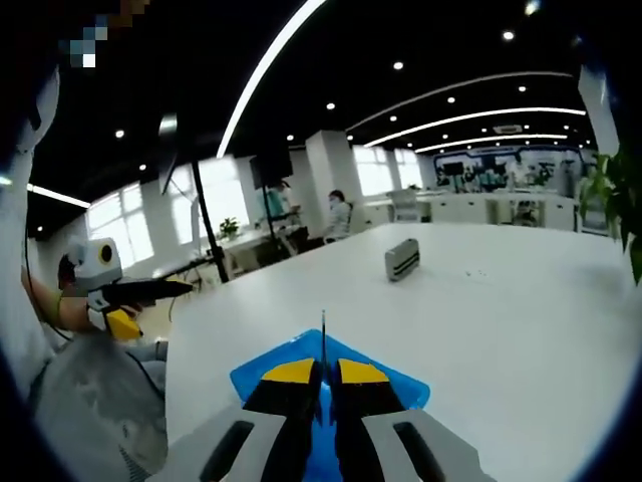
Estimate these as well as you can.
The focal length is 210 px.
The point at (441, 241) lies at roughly 0.66 m from the camera.
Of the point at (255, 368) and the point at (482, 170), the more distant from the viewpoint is the point at (482, 170).
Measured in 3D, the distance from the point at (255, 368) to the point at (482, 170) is 5.98 m.
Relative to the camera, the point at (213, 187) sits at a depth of 3.75 m.
